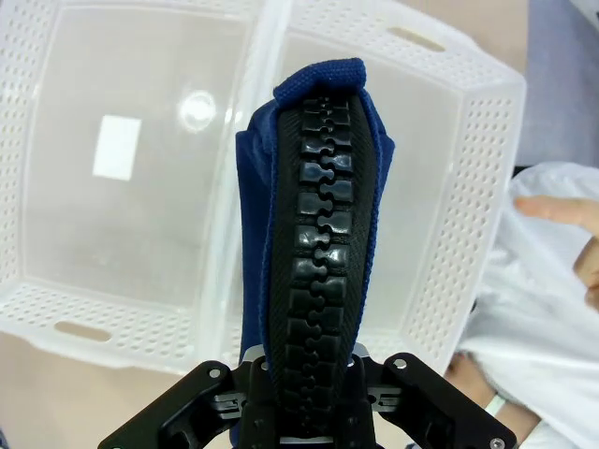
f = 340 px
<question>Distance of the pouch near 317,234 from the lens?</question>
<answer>75 millimeters</answer>
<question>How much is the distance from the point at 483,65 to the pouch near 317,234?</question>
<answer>255 millimeters</answer>
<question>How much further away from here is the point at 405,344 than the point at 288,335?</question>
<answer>249 millimeters</answer>
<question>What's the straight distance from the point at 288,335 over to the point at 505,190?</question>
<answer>248 millimeters</answer>
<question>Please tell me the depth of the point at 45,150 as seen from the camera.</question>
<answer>234 millimeters</answer>
